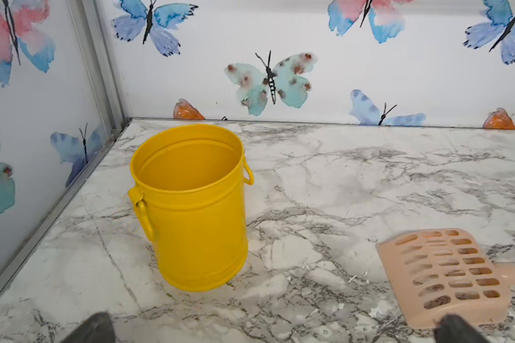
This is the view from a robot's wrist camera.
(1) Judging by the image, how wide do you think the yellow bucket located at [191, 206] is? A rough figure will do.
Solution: 3 in
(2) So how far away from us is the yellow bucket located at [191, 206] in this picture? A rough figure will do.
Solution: 10 in
